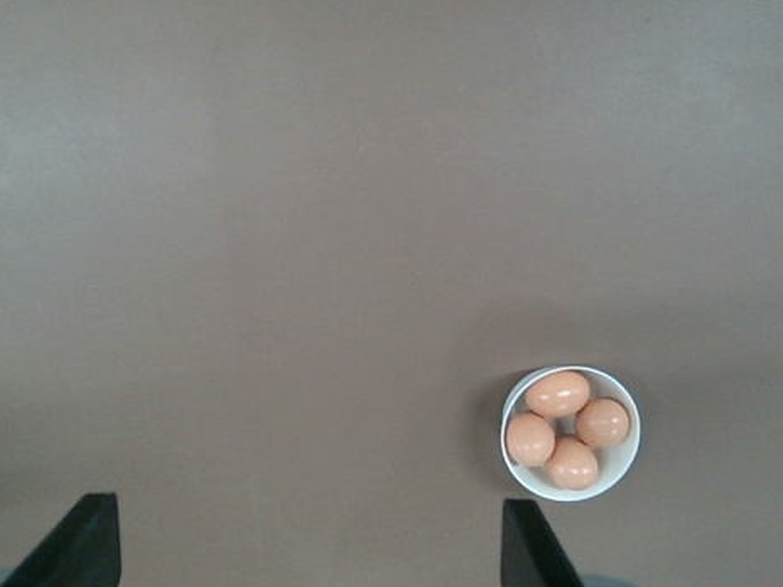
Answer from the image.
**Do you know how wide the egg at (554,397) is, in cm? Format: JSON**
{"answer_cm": 5.2}

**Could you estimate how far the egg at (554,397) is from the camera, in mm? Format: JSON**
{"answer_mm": 537}

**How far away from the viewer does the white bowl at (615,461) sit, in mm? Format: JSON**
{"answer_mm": 556}

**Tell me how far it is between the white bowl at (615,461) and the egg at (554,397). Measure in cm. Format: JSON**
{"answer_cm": 8.5}

